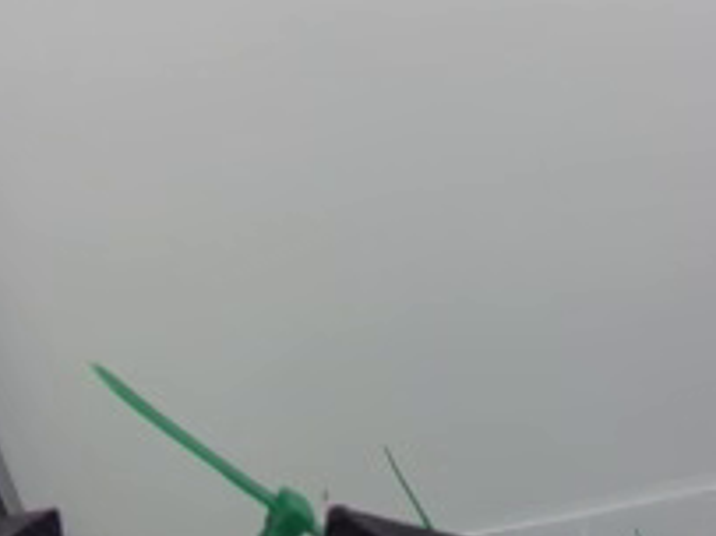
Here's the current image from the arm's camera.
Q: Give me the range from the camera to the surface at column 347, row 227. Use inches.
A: about 12.6 in
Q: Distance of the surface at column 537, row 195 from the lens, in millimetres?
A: about 309 mm
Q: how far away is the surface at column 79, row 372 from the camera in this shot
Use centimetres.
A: about 36.2 cm
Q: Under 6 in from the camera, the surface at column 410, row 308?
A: no
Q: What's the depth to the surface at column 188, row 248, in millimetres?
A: about 330 mm
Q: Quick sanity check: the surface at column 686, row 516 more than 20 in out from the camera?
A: no
